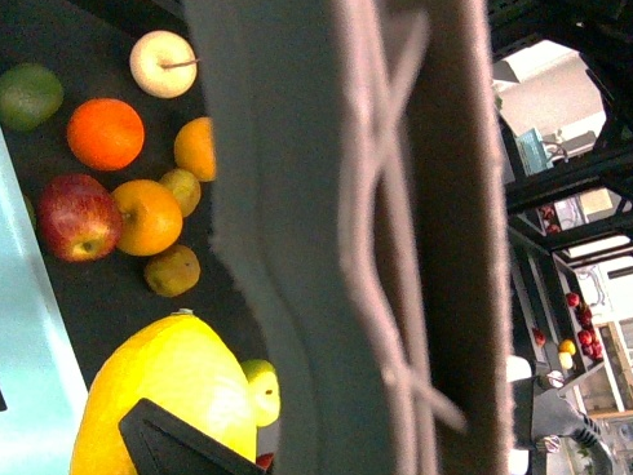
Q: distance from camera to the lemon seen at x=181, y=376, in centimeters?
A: Approximately 13.2 cm.
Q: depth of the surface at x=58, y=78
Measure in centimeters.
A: Roughly 56.2 cm.
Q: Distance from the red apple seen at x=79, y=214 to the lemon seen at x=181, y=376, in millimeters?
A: Roughly 374 mm.
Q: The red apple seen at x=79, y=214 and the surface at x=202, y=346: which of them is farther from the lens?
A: The red apple seen at x=79, y=214 is more distant.
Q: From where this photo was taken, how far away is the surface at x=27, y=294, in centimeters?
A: Close to 20.5 cm.
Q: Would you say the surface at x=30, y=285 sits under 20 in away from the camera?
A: yep
